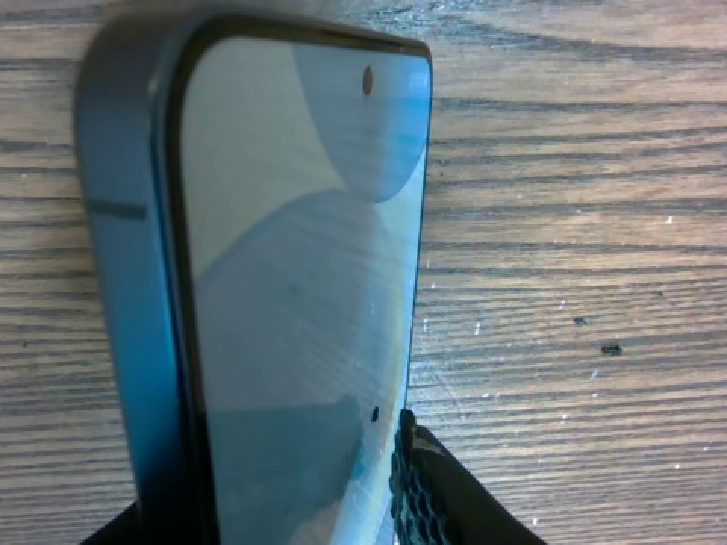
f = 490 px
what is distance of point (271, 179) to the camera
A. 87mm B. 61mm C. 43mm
B.
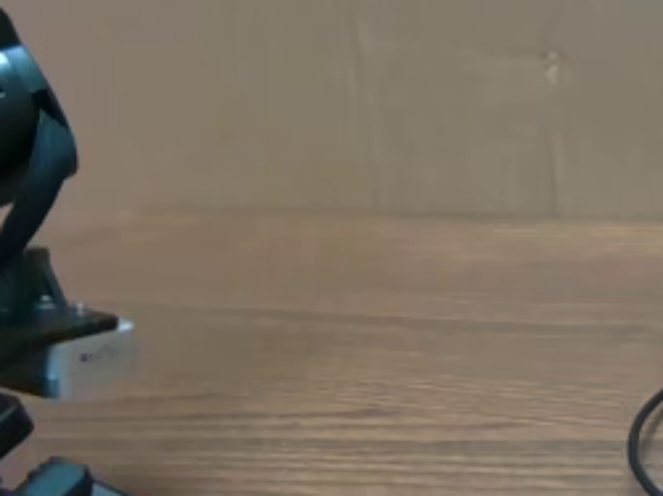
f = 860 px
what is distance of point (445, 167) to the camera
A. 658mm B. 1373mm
A.
